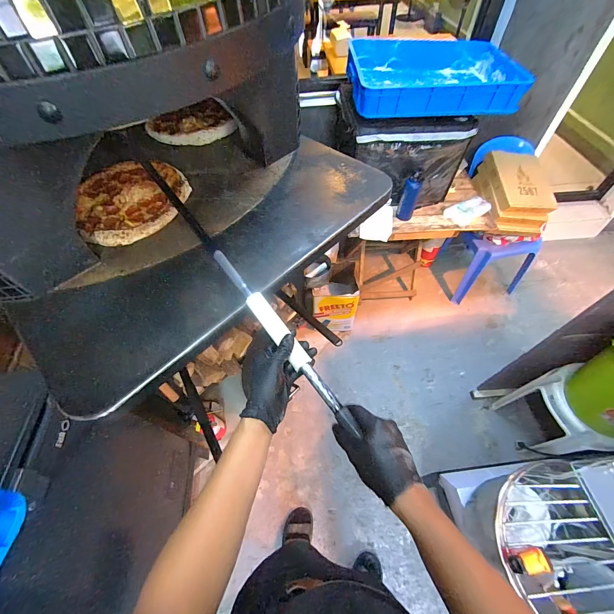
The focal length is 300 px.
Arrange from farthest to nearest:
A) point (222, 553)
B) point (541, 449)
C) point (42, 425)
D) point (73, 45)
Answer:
point (541, 449)
point (42, 425)
point (222, 553)
point (73, 45)

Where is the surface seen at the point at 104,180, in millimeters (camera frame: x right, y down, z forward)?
(-512, -319, 754)

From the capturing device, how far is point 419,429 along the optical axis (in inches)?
56.02

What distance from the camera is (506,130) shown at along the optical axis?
1.505m

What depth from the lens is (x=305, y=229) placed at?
2.117ft

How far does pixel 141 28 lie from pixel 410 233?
3.916ft

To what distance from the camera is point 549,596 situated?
720 mm

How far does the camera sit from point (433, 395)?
1560 millimetres

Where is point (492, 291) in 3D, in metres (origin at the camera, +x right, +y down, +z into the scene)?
(1.145, -0.094, 1.843)

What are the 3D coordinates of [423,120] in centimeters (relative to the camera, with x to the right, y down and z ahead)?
(43.6, -69.4, 111.4)

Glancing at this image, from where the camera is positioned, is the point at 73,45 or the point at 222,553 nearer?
the point at 73,45

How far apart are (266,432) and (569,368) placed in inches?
48.94

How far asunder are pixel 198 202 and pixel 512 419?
1.637 metres

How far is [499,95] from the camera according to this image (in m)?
1.044

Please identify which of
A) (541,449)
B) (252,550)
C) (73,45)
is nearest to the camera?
(73,45)

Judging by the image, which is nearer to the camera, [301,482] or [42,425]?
[42,425]

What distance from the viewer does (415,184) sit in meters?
1.214

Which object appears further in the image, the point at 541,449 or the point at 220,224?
the point at 541,449

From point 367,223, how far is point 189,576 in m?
1.287

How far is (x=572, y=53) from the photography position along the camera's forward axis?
1223 mm

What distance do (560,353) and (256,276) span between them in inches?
46.88

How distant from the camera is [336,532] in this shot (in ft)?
4.241

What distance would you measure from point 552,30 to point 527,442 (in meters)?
1.762
